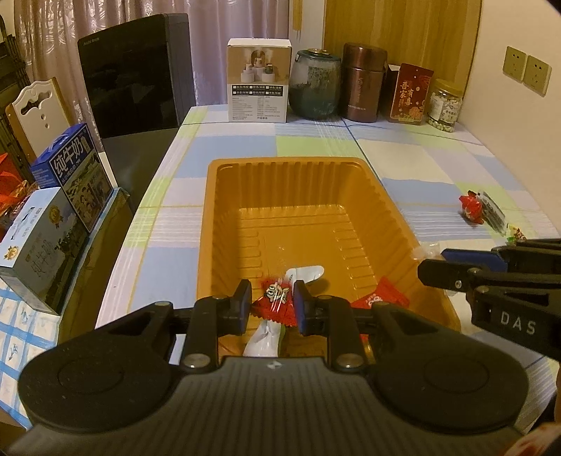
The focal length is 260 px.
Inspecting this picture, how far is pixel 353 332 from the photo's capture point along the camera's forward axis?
73 millimetres

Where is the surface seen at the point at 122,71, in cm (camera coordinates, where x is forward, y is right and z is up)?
(59.3, -44.9, 44.8)

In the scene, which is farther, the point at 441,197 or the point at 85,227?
the point at 85,227

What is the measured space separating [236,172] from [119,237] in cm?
73.3

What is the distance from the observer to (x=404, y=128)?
1.930ft

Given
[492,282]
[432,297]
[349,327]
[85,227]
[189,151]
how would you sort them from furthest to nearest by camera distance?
[85,227] > [189,151] > [432,297] > [492,282] > [349,327]

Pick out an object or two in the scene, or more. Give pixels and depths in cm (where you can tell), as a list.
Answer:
- nut jar (444, 105): 56.1 cm
- white packet (302, 273): 25.5 cm
- red wrapped candy (275, 298): 14.5 cm
- orange plastic tray (295, 182): 34.7 cm
- brown canister (365, 81): 52.8 cm
- glass jar (317, 85)

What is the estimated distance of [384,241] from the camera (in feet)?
0.909

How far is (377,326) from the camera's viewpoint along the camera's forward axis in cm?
8.4

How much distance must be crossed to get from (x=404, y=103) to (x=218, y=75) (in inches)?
45.24

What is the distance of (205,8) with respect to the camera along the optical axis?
102.7 centimetres

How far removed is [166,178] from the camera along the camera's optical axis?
1.332 ft

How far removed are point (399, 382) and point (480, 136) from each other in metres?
0.872

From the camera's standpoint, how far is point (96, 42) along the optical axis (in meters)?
0.503

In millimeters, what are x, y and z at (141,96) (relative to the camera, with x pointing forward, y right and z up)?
(663, -402, 382)

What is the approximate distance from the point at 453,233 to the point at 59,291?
2.788ft

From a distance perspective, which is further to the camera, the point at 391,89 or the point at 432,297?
the point at 391,89

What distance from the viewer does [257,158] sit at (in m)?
0.331
